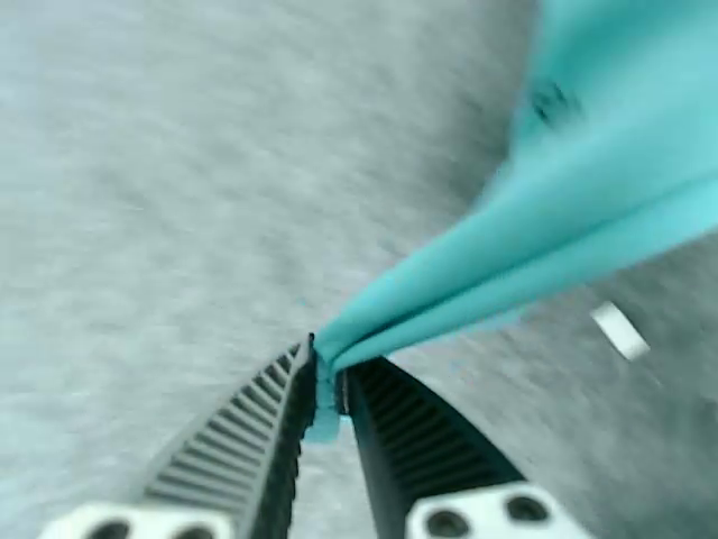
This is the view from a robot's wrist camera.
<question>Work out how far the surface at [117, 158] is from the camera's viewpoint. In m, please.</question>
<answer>about 0.298 m</answer>
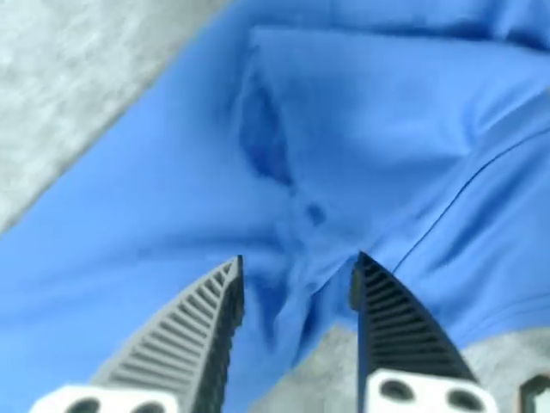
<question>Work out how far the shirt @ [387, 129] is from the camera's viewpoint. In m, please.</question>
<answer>about 0.175 m</answer>
